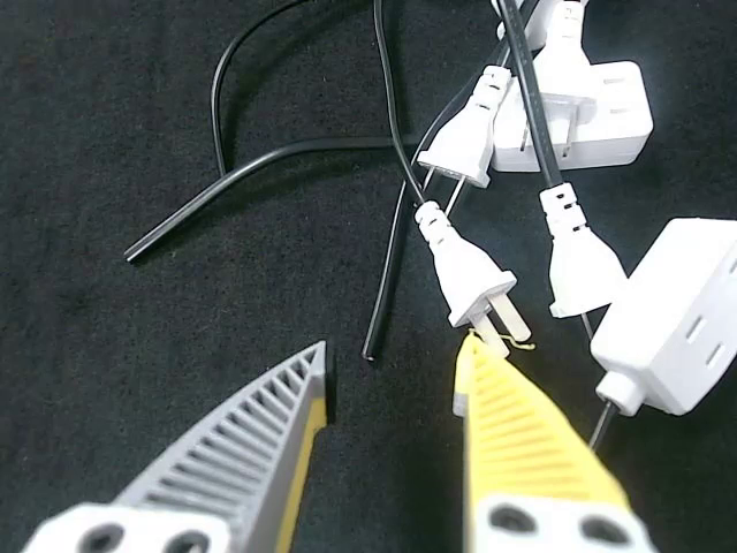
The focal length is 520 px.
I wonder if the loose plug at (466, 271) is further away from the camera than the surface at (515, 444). yep
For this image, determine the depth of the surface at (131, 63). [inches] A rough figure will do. 8 in.
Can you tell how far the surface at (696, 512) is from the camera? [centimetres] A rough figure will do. 14 cm from the camera.
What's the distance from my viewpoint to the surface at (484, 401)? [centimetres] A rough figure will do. That's 11 cm.
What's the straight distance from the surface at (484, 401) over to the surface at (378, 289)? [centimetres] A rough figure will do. Looks like 7 cm.
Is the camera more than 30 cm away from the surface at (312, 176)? nope
